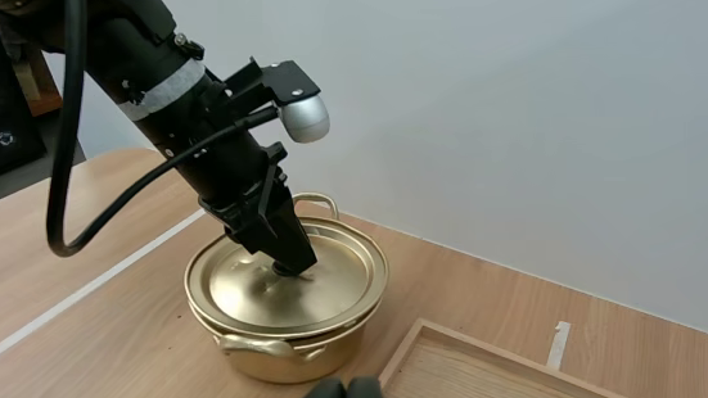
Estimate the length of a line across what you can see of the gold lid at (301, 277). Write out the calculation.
True span ≈ 16.5 cm
Edge pixels: (192, 304), (384, 258)
Apparent span = √((384 - 192)² + (304 - 258)²) = 197 px
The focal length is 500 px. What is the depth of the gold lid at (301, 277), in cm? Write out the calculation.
Distance from the camera = focal length × true span / apparent span = 500 × 16.5 / 197 = 41.9 cm
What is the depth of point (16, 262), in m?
0.519
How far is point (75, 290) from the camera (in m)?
0.493
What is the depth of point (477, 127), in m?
0.497
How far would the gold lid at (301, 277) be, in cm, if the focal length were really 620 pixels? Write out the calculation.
Distance from the camera = focal length × true span / apparent span = 620 × 16.5 / 197 = 51.9 cm
